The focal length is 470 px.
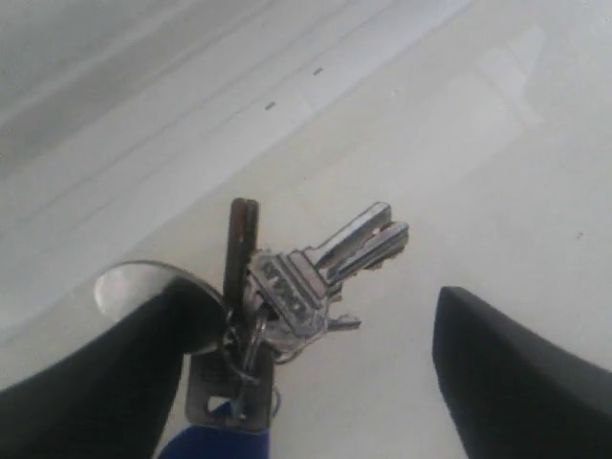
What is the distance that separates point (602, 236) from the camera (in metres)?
0.23

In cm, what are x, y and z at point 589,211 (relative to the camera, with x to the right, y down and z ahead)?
(14.1, 0.2, 23.4)

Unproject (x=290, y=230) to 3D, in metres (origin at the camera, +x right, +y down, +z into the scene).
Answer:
(-0.007, 0.011, 0.225)

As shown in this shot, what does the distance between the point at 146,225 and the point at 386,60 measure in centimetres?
14.3

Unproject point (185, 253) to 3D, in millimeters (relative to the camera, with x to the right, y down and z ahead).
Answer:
(-55, 21, 219)

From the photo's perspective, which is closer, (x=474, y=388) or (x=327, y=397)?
(x=474, y=388)

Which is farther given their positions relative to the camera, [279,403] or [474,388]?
[279,403]

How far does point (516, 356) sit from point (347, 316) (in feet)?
0.47

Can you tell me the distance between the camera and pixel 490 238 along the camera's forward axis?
0.753ft

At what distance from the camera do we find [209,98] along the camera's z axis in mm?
232

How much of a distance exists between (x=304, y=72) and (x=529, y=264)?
0.14 metres

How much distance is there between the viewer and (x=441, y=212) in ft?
0.75

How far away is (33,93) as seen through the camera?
22.7cm

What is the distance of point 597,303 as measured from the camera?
0.23 metres

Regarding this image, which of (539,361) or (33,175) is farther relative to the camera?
(33,175)

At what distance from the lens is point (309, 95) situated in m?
0.23

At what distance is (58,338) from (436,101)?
0.686 ft

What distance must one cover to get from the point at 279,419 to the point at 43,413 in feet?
0.54

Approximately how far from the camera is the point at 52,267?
0.22 m

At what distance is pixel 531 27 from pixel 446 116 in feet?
0.22

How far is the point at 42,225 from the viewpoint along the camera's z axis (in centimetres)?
21.9
